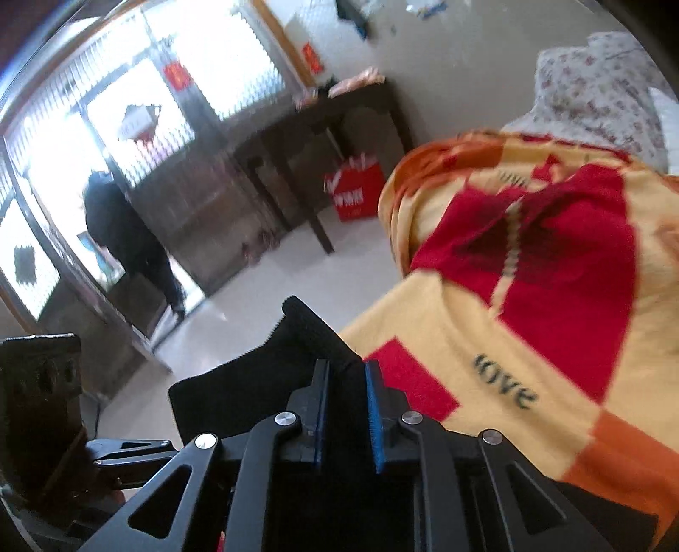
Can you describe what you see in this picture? Your gripper is over some black fabric beside a colourful blanket, in a room with a dark table, a red bag and a bright doorway where someone in dark clothes is standing.
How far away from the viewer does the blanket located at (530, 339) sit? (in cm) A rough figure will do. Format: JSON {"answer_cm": 15}
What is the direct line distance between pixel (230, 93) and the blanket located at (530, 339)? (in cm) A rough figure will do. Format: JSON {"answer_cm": 216}
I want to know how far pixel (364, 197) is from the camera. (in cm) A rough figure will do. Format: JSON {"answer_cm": 146}
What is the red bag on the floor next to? A dark wooden table
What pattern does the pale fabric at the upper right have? It has a small floral print.
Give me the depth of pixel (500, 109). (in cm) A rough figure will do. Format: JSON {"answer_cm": 75}
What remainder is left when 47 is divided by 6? The remainder is 5, since 6 times 7 is 42.
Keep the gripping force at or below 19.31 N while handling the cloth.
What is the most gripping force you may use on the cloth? 19.31 N
